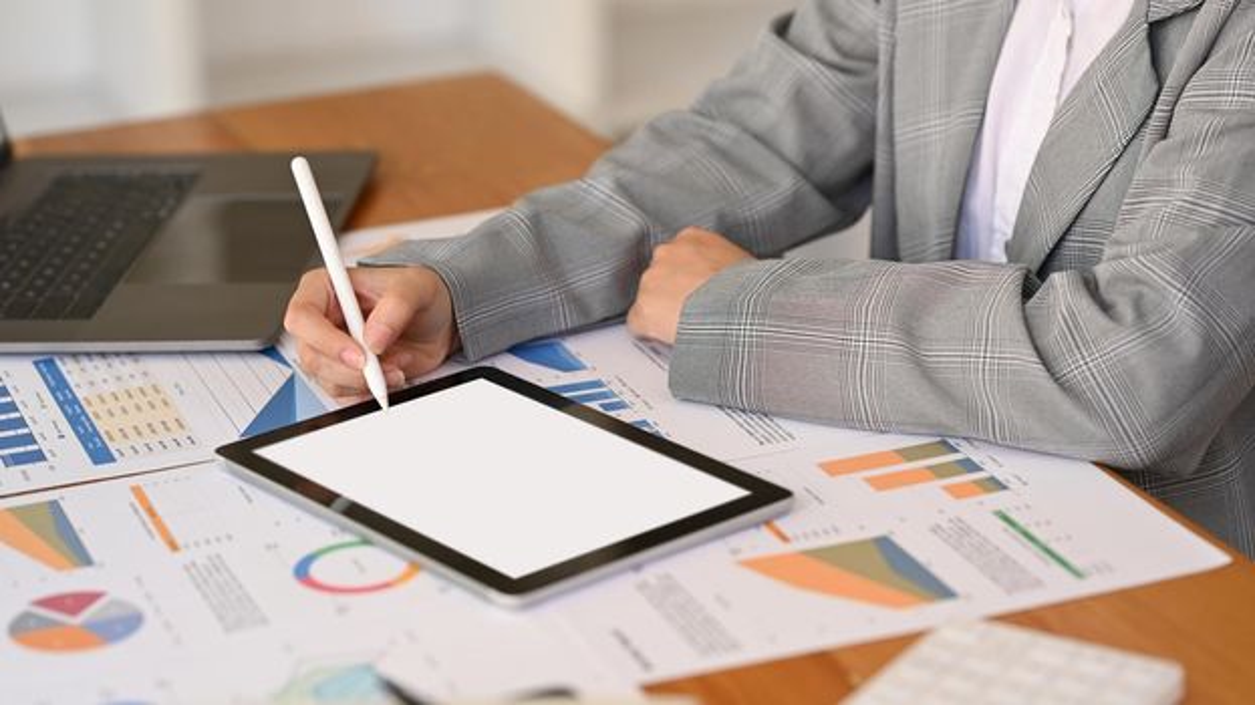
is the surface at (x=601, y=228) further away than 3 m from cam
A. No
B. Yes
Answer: A. No
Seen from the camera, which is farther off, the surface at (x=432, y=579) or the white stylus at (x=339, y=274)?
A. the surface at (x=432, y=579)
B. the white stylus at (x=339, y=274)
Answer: B. the white stylus at (x=339, y=274)
